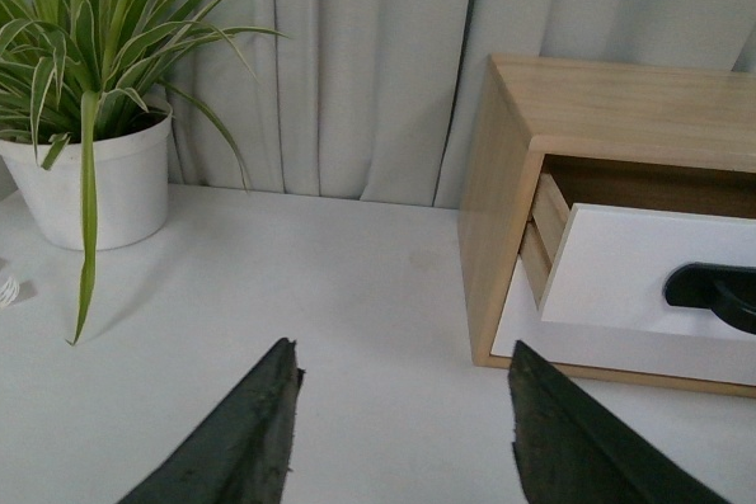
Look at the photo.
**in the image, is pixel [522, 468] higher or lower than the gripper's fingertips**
Lower

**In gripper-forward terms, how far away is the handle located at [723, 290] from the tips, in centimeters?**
15.3 cm

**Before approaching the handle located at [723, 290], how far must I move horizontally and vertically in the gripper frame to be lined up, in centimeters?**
Right by 19.6 cm and down by 8.1 cm

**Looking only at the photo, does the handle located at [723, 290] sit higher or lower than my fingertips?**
Higher

